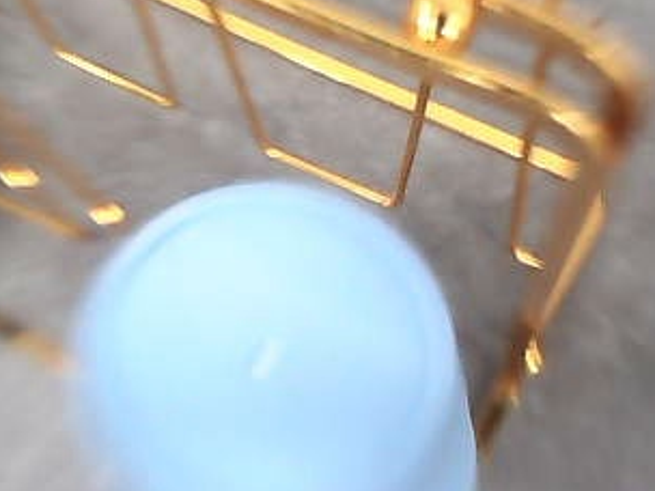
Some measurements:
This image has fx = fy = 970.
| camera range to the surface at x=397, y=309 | 15 cm |
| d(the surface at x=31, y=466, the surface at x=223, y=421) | 16 cm |
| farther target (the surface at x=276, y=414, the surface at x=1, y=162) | The surface at x=1, y=162 |
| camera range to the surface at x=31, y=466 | 28 cm |
